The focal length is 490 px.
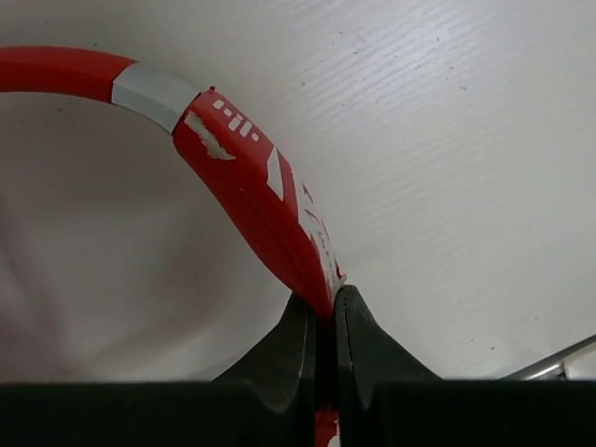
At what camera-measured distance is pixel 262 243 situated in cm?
11.5

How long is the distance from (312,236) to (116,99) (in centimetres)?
5.2

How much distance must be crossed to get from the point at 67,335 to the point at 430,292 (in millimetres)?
157

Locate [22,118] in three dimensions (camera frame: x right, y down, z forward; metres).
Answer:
(-0.082, -0.031, 0.151)

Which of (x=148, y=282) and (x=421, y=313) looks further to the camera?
(x=421, y=313)

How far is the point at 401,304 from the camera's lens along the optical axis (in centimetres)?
22.7

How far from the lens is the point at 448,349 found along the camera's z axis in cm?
25.3

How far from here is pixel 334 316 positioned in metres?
0.115

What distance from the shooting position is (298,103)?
16.2cm

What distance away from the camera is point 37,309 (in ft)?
0.635

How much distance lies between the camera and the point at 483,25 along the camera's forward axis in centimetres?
15.6

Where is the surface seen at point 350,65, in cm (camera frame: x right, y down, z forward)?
(1.7, -5.1, 15.7)

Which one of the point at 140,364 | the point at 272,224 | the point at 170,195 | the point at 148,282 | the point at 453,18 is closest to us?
the point at 272,224

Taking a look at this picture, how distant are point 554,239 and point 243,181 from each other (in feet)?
0.565

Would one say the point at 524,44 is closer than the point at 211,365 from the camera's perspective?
Yes

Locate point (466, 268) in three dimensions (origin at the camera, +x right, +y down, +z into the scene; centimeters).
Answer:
(7.8, 2.1, 22.0)

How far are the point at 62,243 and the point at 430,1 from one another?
0.149m

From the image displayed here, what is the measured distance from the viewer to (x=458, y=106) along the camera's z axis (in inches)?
6.74

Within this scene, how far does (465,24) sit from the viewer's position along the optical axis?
0.507 feet

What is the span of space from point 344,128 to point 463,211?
67 mm

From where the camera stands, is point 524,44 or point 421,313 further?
point 421,313

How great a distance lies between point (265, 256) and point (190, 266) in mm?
84

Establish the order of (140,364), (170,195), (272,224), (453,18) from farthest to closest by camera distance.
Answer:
(140,364)
(170,195)
(453,18)
(272,224)
